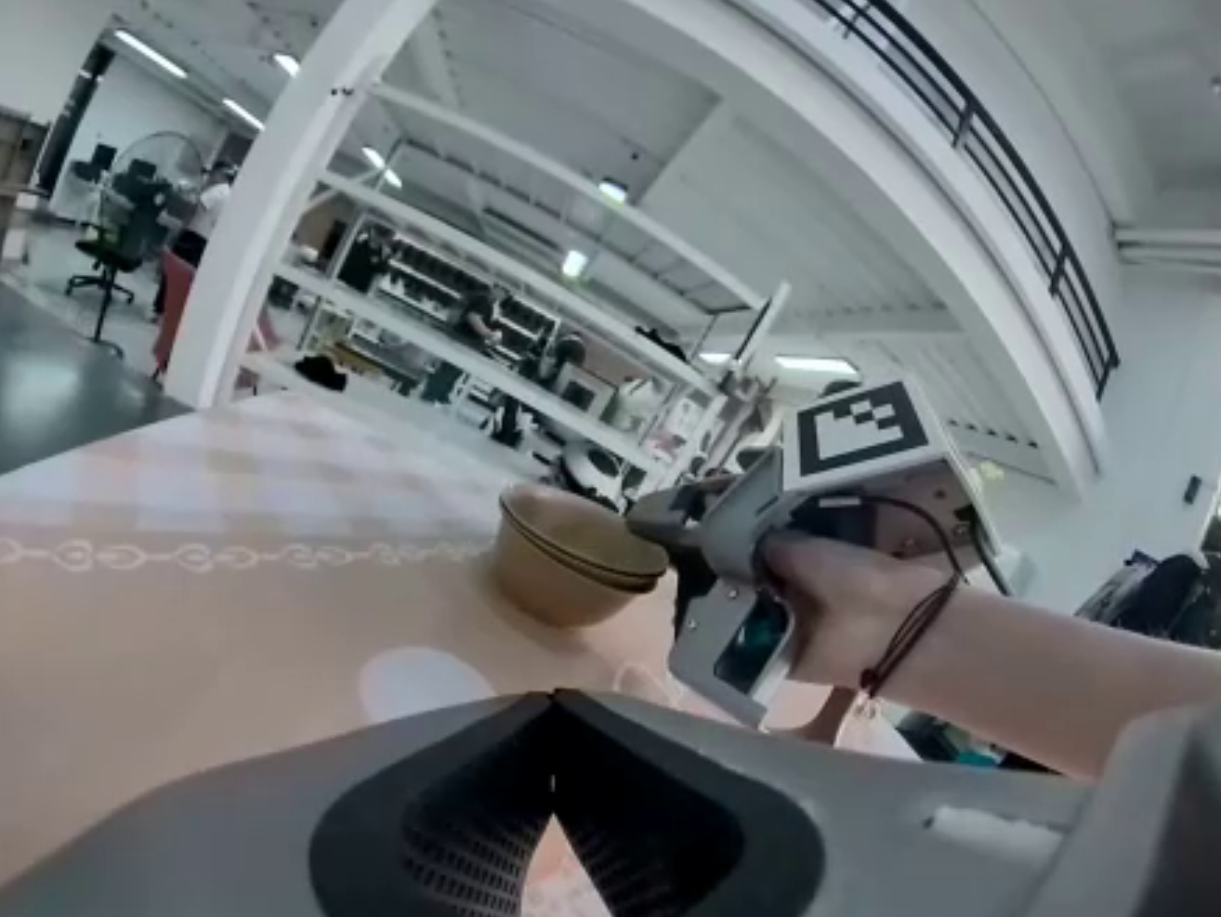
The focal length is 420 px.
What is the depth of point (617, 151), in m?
2.710
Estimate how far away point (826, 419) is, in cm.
16.8
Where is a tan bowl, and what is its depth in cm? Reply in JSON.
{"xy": [536, 581], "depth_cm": 23.2}
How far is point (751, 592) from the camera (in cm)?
15.6
